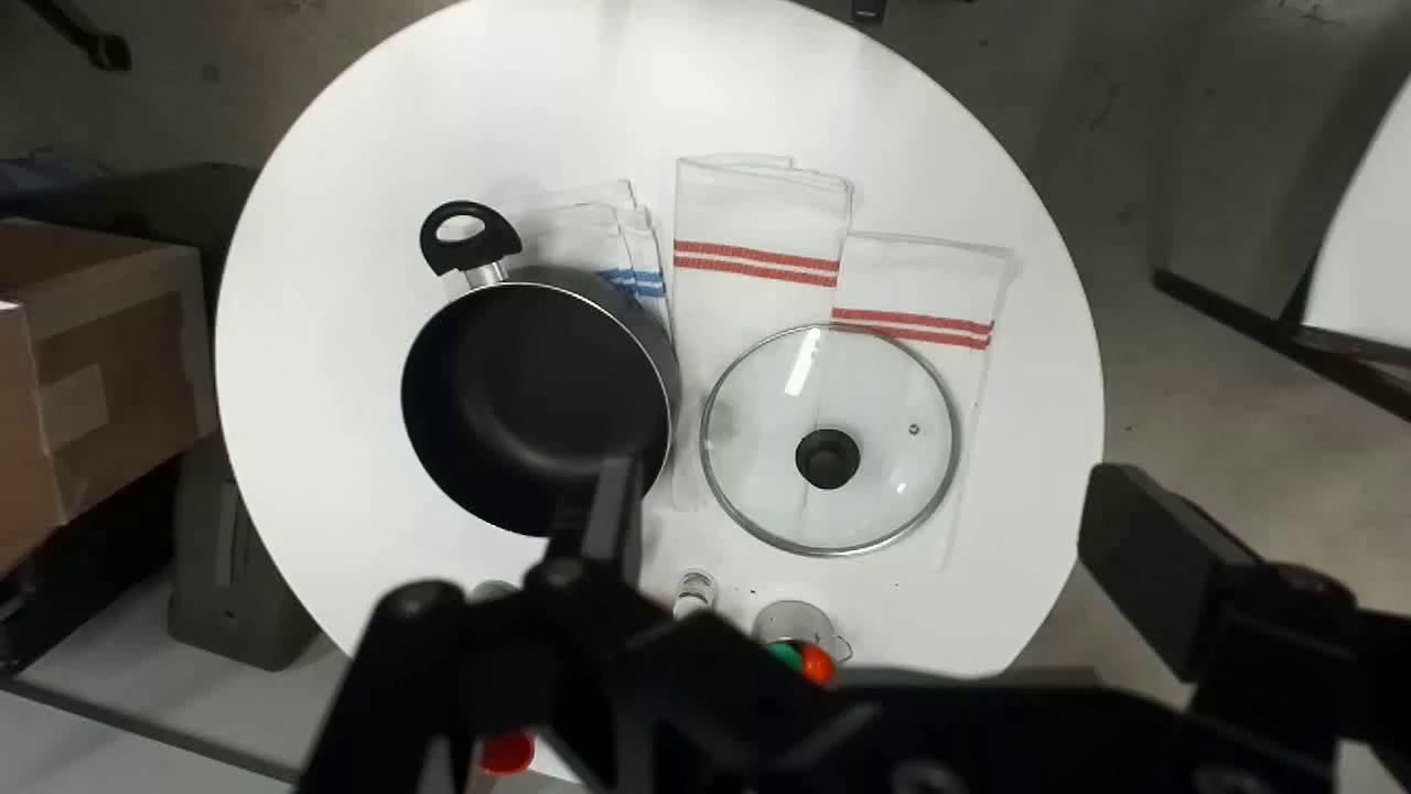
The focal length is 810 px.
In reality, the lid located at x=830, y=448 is 24.6 centimeters wide.
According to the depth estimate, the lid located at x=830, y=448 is 74.9 centimeters from the camera.
